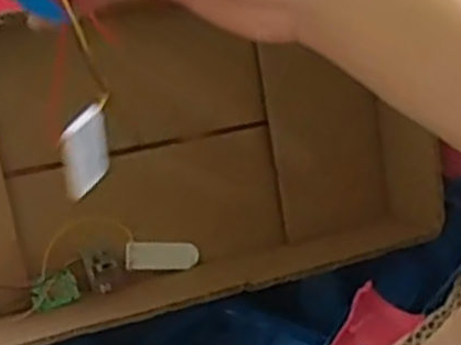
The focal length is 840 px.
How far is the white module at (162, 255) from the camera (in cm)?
66.1
